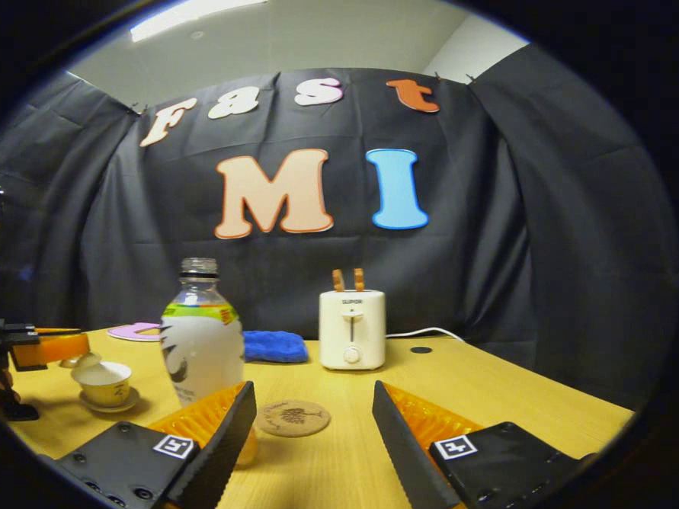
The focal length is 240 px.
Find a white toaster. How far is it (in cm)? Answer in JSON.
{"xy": [350, 309], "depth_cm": 47.2}
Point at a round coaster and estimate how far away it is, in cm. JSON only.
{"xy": [289, 417], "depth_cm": 27.1}
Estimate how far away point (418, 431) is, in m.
0.085
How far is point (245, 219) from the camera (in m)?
0.750
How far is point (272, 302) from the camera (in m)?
0.785
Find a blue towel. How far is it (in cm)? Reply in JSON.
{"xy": [269, 345], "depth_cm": 54.6}
